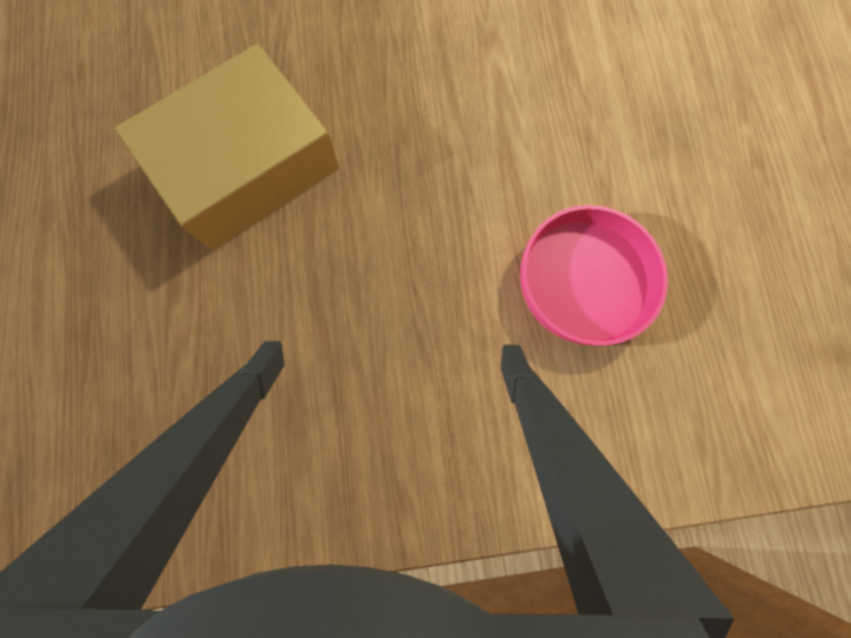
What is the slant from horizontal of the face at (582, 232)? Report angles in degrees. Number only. 0
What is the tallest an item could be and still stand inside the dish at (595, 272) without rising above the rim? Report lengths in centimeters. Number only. 1.6
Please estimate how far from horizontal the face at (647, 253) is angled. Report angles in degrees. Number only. 81
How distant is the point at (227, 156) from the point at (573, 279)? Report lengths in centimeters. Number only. 23.5
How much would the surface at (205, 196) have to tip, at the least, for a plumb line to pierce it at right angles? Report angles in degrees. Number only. 0
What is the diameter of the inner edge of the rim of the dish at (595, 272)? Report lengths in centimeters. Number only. 8.9
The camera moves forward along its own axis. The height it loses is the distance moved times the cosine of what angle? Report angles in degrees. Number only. 12
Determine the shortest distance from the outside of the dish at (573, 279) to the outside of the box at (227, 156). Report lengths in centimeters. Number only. 14.3
